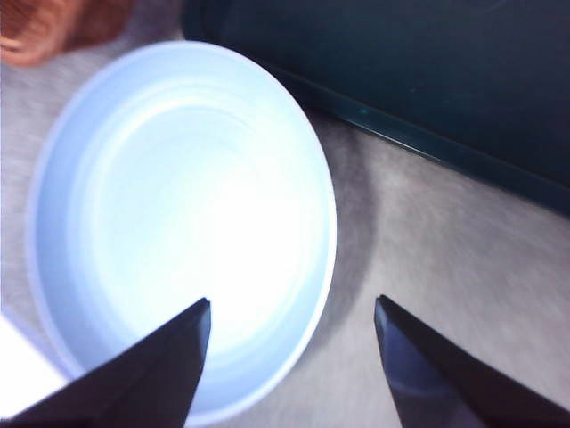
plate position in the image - 79,160
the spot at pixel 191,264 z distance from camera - 235 millimeters
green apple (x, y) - No green apple in view
